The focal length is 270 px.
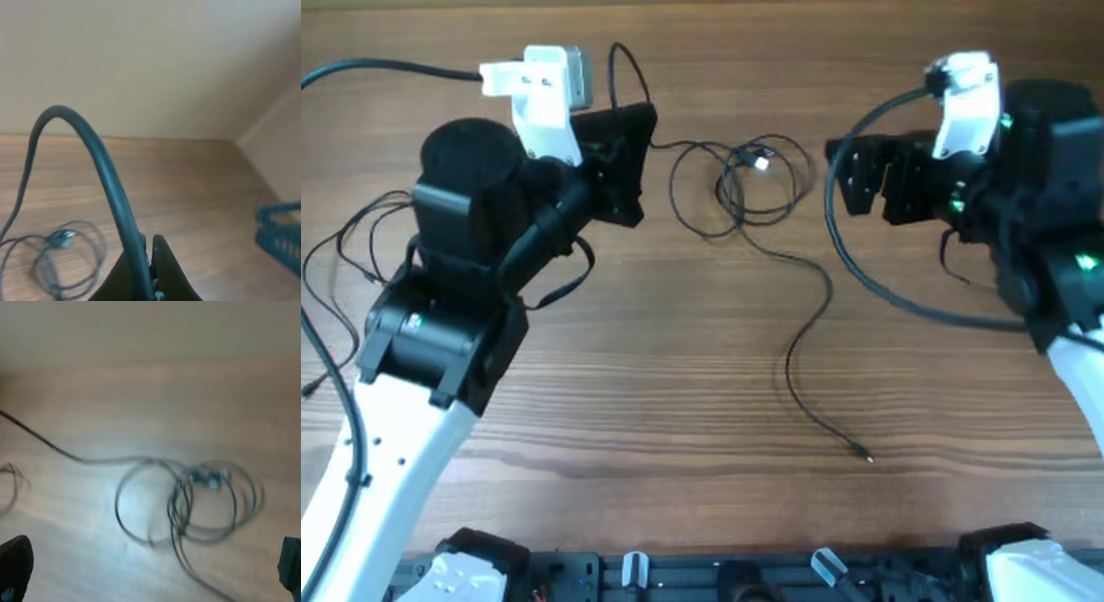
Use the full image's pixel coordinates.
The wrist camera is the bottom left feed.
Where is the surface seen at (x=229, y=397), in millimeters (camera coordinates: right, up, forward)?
(138, 94, 468)

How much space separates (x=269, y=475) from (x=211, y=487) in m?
0.083

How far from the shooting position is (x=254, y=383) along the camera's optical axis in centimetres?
46.1

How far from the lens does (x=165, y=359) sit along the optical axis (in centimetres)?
58.4

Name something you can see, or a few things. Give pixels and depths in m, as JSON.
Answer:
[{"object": "coil", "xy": [207, 499], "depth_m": 0.395}]

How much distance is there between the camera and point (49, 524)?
1.625 ft

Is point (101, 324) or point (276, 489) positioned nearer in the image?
point (276, 489)

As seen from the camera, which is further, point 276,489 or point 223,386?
point 223,386

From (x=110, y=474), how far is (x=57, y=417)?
24.5 cm

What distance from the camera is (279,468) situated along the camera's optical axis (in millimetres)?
373

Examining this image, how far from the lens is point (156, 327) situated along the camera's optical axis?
0.511 meters

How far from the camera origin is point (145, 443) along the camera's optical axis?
0.497m

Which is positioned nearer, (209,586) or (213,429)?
(209,586)

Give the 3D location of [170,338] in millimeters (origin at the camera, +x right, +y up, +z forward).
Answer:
(40, 219, 525)

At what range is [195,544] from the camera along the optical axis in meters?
0.371

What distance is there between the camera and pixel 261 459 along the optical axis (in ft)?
1.279

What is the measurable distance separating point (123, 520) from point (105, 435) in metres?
0.188

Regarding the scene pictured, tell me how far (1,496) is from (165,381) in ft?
1.386
